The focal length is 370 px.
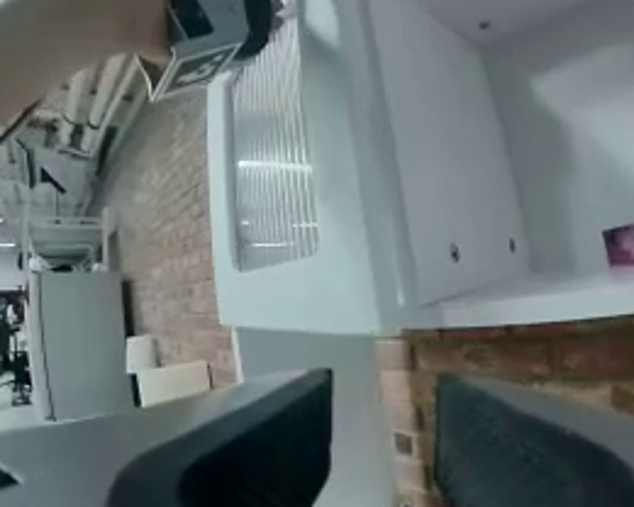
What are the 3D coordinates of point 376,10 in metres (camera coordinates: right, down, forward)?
(0.046, -0.208, 0.274)

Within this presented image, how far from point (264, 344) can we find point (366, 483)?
11.53 inches

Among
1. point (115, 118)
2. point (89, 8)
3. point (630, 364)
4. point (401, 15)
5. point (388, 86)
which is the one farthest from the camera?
point (115, 118)

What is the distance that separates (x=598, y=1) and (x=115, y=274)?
102.33 inches

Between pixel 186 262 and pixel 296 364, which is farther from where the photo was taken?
pixel 186 262

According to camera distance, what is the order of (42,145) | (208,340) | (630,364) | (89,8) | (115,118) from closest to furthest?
(89,8), (630,364), (208,340), (115,118), (42,145)

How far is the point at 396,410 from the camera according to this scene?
26.56 inches

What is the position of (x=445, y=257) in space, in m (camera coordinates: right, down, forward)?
(0.098, 0.004, 0.275)

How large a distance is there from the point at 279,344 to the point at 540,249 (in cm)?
35.5

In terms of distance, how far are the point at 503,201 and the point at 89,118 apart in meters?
2.76

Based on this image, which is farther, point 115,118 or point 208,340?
point 115,118

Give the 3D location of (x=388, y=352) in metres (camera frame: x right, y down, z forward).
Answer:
(0.130, 0.186, 0.679)

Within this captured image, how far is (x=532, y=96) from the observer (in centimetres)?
37.4

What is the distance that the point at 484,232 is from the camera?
0.33 m

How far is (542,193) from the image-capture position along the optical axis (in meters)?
0.38

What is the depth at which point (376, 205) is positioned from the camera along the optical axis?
249 millimetres

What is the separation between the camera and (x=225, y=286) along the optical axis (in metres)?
0.45

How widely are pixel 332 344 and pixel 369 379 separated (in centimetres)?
9.6

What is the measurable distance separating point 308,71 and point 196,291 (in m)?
1.25

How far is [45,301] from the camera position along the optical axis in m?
2.00

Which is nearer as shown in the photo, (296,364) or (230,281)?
(230,281)

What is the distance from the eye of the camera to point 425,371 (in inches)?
24.21

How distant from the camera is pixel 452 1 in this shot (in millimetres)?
322
